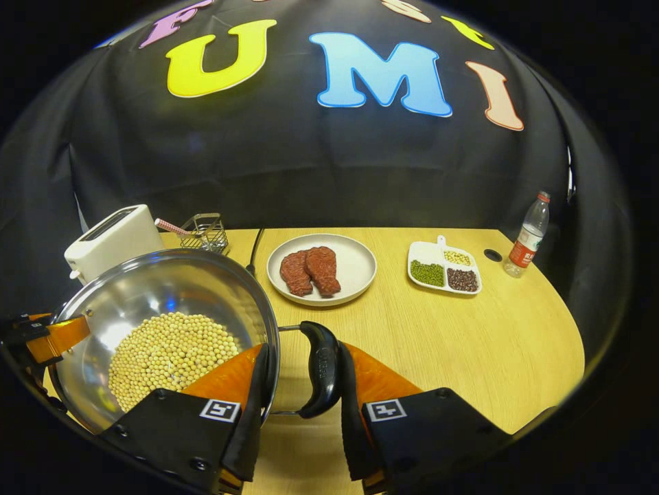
| the surface at (438,364) range from camera (cm) | 24.6 |
| Euclidean the surface at (438,364)–the surface at (482,223) (cm) | 58.6 |
| the surface at (482,223) vs the surface at (226,306) farther | surface at (482,223) |
| the surface at (166,139) camera range (cm) | 42.6 |
| the surface at (220,324) depth value (cm) | 19.7 |
| dist the surface at (311,230) to the surface at (166,139) (cm) | 52.8 |
